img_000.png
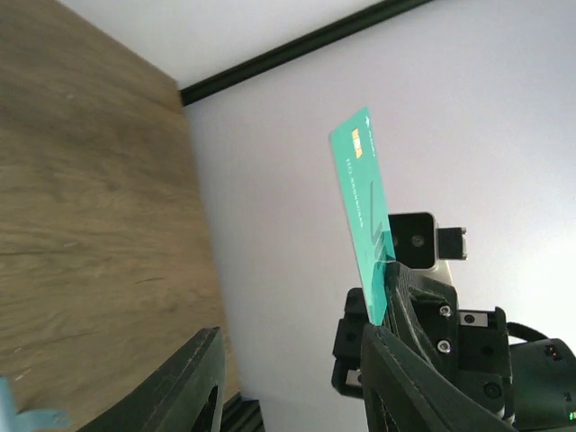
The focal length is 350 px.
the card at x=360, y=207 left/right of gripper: right
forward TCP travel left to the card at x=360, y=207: 5 centimeters
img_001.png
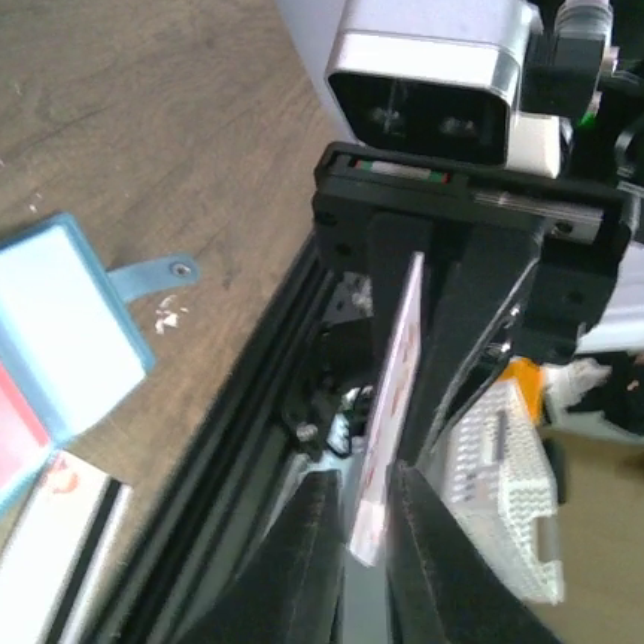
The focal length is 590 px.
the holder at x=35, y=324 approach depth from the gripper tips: 18 centimeters
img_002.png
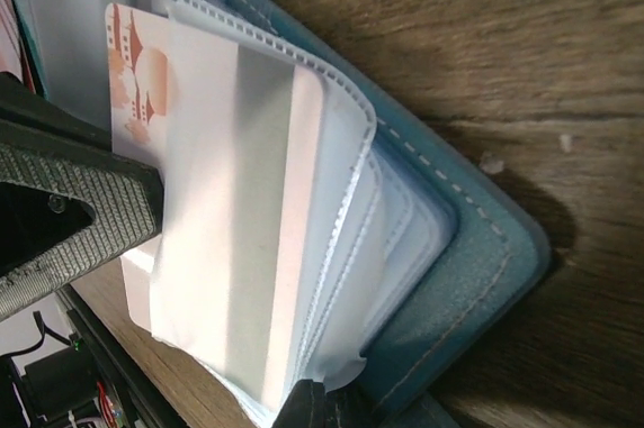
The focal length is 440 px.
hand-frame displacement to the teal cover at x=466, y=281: 2 centimeters right, 4 centimeters up, 2 centimeters back
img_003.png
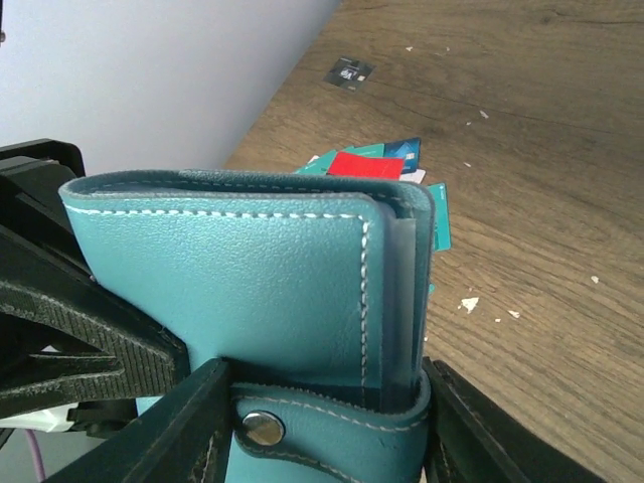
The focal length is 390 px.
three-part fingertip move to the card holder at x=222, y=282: 2 centimeters left, 3 centimeters up, 0 centimeters back
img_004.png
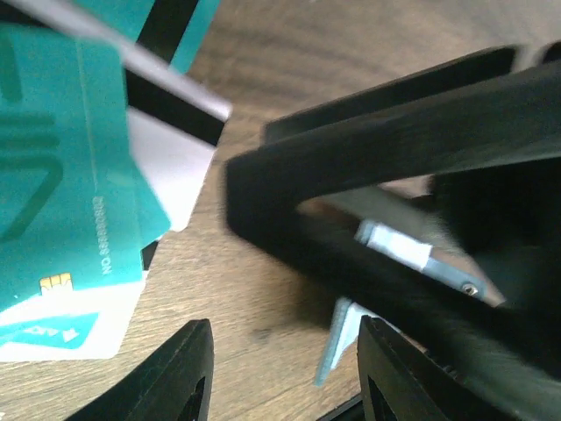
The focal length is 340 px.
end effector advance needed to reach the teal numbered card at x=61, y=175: 3 centimeters
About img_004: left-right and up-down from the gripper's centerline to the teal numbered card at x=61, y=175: 7 centimeters left, 4 centimeters up
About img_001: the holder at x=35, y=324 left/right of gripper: left
